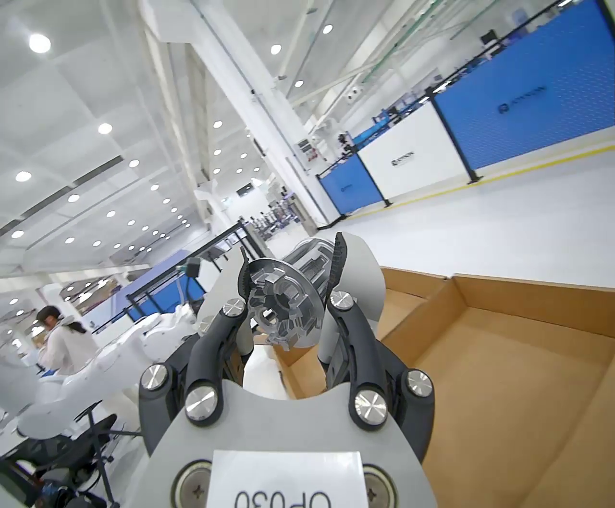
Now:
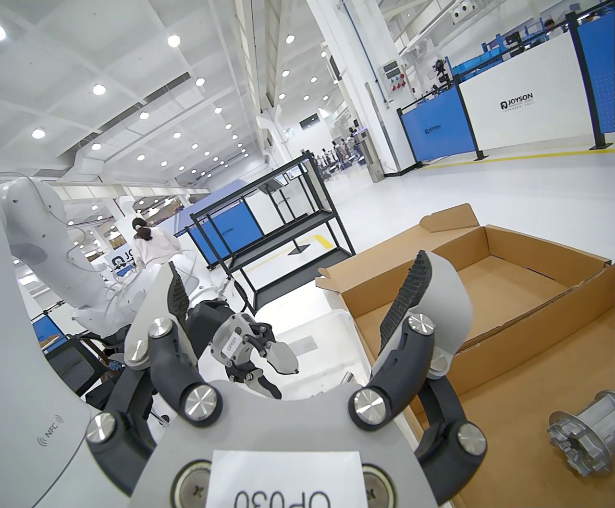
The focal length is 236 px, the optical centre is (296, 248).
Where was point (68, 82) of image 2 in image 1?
out of view
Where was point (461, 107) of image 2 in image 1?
[363, 168]
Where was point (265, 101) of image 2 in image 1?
[201, 176]
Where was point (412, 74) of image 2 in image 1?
[324, 146]
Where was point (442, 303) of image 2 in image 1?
moved
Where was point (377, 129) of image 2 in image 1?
[303, 192]
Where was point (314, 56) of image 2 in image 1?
[241, 137]
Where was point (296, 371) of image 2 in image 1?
hidden
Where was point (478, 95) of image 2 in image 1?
[375, 157]
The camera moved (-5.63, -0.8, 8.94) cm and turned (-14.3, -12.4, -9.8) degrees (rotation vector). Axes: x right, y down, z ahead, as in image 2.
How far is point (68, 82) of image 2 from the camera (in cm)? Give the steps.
In image 1: out of view, so can't triangulate
Depth ≈ 309.4 cm
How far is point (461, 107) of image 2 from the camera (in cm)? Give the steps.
In image 1: (363, 168)
Lens distortion: too large to triangulate
Depth ≈ 304.2 cm
